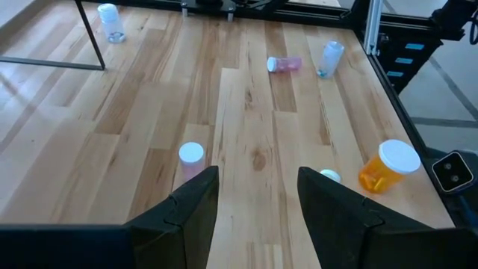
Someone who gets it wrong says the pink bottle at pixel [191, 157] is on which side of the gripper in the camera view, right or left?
right

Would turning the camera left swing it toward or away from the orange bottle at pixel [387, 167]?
away from

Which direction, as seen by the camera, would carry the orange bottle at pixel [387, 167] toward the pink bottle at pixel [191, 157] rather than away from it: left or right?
left

